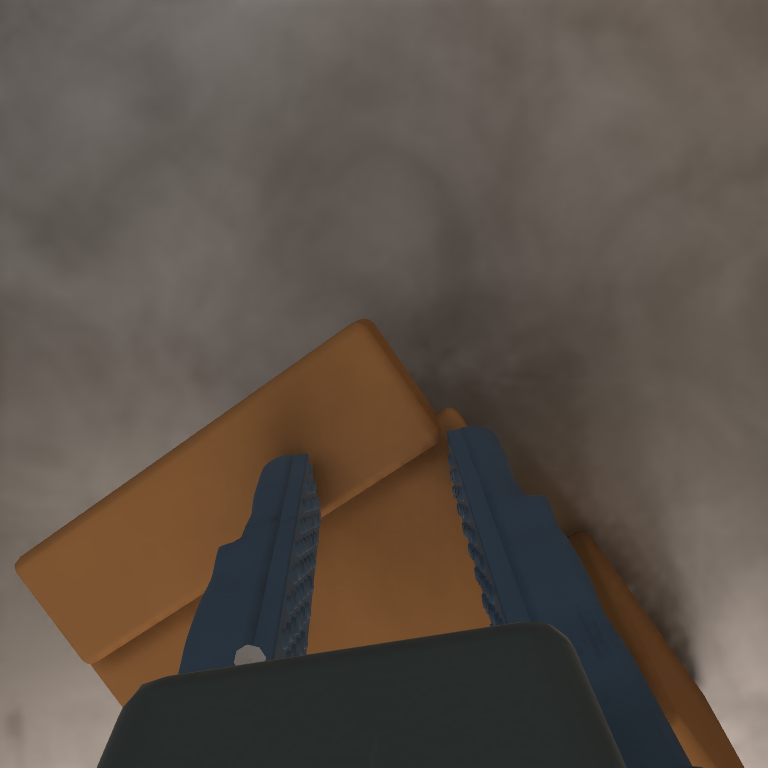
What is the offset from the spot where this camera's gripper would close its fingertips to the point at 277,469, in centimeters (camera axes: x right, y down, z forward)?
(-2.3, -0.2, -1.1)

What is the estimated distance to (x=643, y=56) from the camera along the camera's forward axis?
22.3 cm

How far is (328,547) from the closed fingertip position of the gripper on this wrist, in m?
0.03

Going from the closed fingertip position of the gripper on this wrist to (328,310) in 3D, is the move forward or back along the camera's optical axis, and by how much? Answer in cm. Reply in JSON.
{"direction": "forward", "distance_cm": 8.4}

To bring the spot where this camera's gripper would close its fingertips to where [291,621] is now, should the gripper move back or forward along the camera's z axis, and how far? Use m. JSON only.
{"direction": "back", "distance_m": 0.053}

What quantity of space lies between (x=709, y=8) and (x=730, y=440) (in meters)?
0.15

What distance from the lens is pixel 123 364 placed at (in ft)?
0.85

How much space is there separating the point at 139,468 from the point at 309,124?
0.14m

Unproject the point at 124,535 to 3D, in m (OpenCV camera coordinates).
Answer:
(-0.066, 0.039, 0.178)

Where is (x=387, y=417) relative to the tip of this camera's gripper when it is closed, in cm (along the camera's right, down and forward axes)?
(0.1, -1.3, -0.3)

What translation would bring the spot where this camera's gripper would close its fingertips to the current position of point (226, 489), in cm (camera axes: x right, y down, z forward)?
(-3.9, 0.5, 0.5)

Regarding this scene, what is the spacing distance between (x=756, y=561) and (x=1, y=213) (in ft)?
1.02

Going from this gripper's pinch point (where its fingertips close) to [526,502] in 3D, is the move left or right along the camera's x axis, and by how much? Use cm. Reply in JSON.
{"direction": "right", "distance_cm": 2.6}

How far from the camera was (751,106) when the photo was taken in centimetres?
22.7

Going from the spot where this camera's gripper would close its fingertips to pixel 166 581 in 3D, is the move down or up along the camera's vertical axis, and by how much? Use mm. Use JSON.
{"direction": "down", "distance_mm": 29}

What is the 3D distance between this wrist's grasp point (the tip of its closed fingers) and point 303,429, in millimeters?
22

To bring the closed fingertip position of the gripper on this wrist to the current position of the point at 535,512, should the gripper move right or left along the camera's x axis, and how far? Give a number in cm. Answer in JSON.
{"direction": "right", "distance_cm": 2.7}

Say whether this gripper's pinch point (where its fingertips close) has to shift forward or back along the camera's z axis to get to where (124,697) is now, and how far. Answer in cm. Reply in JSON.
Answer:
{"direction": "forward", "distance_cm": 2.7}

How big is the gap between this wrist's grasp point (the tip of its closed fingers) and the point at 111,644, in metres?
0.09

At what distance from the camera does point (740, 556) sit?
27.7 centimetres
